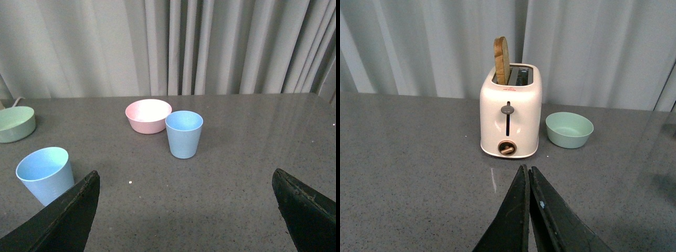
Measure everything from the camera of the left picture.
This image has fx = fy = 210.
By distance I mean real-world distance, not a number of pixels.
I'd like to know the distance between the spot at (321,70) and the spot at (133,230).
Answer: It comes to 741 mm.
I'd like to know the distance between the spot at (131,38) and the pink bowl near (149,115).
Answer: It comes to 240 mm.
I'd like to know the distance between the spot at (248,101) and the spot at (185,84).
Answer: It comes to 215 mm.
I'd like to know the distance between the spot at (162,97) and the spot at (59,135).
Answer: It comes to 339 mm.
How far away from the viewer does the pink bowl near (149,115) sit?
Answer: Estimated at 597 mm.
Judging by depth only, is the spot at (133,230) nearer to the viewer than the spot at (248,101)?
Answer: Yes.
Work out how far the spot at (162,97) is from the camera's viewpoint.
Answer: 716 mm or so.
